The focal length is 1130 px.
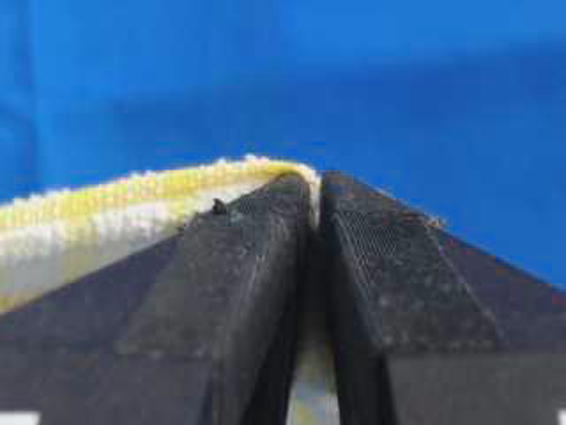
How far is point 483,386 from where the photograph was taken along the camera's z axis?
9.0cm

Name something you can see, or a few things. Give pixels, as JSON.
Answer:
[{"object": "yellow hem", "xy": [27, 220]}]

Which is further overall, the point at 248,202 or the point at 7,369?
the point at 248,202

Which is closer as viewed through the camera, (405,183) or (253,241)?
(253,241)

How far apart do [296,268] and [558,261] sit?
190mm

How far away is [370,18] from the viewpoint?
0.351m

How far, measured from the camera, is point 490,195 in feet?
1.067

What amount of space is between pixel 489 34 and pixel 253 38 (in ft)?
0.241

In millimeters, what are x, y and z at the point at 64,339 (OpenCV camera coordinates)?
(-18, 11, 95)

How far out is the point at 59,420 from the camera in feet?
0.285

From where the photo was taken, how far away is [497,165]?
329mm

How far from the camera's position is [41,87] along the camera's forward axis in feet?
1.113

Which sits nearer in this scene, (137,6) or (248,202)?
(248,202)

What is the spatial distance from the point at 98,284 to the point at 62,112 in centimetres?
23.5

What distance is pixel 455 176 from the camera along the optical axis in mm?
328

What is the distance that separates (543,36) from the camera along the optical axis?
34.8 centimetres

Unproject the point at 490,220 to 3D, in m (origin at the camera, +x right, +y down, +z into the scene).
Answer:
(0.060, 0.002, 0.322)

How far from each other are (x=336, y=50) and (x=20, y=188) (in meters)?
0.104
